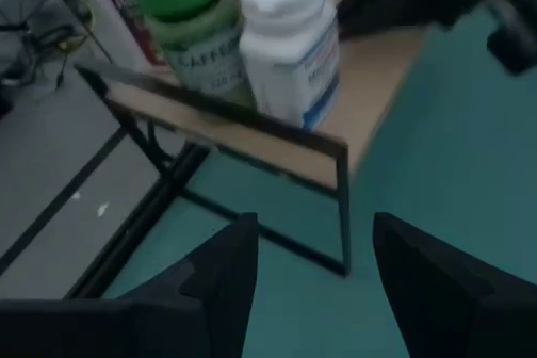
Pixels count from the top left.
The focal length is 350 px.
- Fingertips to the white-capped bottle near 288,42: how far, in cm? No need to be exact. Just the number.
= 9
